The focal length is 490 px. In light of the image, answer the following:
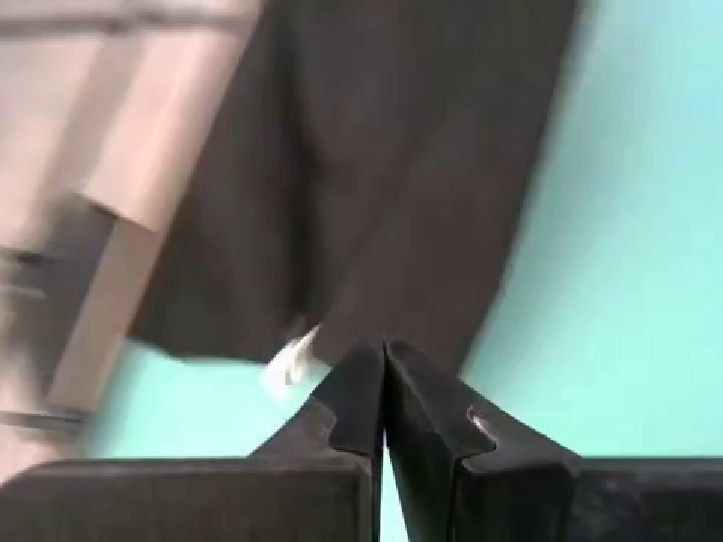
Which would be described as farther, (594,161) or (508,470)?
(594,161)

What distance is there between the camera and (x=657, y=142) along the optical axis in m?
0.344

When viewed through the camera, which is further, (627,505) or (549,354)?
(549,354)

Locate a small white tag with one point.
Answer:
[294, 359]

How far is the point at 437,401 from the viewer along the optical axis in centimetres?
7.4

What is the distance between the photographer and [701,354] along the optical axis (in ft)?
1.009

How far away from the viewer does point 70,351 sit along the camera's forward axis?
396 millimetres

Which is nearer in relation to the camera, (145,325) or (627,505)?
(627,505)

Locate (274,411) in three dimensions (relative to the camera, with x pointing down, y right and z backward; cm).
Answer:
(10.5, -6.4, -35.8)

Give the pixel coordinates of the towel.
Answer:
[360,166]

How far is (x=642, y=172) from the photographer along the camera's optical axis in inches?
13.48

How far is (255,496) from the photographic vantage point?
35mm

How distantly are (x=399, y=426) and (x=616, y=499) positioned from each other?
0.052 metres

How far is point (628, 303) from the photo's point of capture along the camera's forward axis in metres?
0.327

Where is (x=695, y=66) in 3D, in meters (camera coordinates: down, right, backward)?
(-0.141, 0.229, -0.347)

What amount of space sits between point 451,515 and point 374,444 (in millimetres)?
13

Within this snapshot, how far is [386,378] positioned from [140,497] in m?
0.058

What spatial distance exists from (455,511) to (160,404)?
37.7 cm

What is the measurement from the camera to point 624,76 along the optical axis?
0.362 m
